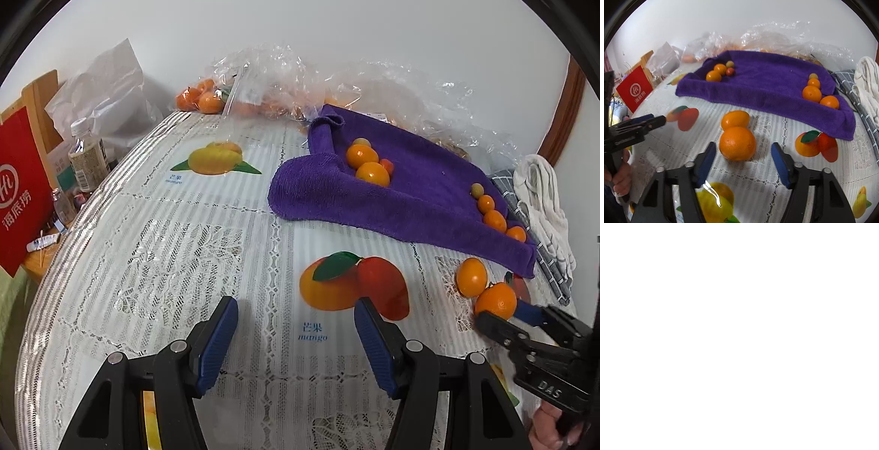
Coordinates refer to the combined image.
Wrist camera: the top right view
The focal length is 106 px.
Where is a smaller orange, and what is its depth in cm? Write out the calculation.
Location: (735, 120)
Edges: (720, 121), (749, 117)
Apparent size = √((749 - 720)² + (121 - 117)²) = 29 px
Actual size ≈ 3.9 cm
Distance = focal length · actual size / apparent size = 106 · 3.9 / 29 = 14.3 cm
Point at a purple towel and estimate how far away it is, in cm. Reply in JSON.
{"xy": [767, 82], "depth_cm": 22.1}
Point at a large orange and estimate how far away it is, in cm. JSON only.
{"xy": [738, 143], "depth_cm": 10.2}
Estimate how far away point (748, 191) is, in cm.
9.8
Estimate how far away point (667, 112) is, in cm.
18.9
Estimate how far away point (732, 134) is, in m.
0.106
